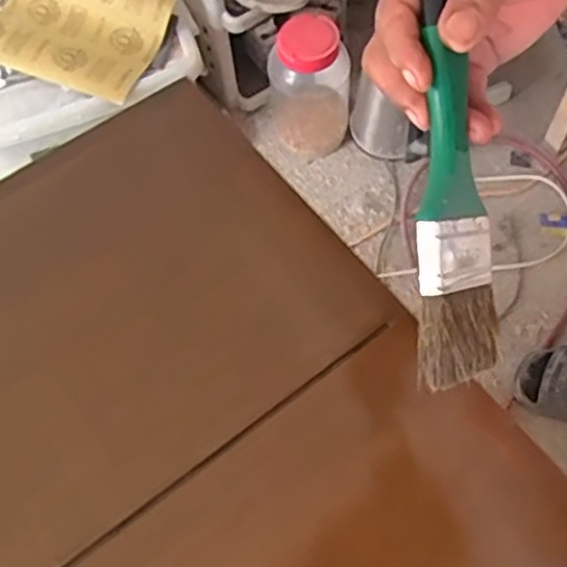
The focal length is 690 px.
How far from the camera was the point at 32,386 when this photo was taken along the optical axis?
52.8 centimetres

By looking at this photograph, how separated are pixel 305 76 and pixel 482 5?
38.18 inches

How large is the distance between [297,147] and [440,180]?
1.085 m

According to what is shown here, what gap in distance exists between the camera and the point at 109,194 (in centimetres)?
60.7

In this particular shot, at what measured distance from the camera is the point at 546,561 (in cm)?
45.9

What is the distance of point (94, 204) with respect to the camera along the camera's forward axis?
60.6cm

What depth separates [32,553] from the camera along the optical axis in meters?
0.480

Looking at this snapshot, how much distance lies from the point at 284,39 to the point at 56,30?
38.8 cm

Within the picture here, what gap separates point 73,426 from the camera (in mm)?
518

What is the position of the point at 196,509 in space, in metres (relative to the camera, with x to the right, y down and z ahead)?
(-0.059, 0.155, 0.479)

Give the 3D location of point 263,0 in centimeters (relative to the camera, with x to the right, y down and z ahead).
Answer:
(-3.4, -50.0, 123.2)

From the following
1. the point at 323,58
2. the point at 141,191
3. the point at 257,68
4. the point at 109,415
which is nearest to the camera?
the point at 109,415

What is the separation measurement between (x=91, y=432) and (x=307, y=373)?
16.3 cm

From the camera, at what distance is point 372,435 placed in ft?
1.662

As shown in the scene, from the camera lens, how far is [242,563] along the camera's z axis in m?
0.468

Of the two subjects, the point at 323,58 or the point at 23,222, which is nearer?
the point at 23,222

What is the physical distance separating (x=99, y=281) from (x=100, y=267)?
0.49 inches

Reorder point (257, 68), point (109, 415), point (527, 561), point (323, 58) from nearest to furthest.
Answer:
1. point (527, 561)
2. point (109, 415)
3. point (323, 58)
4. point (257, 68)

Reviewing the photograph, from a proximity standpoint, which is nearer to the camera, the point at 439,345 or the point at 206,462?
the point at 439,345

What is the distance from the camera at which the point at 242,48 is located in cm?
132.2

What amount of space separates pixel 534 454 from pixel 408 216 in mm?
873

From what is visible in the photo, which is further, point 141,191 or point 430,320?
point 141,191

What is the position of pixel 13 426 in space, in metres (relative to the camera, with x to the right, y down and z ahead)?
(-0.195, 0.104, 0.516)
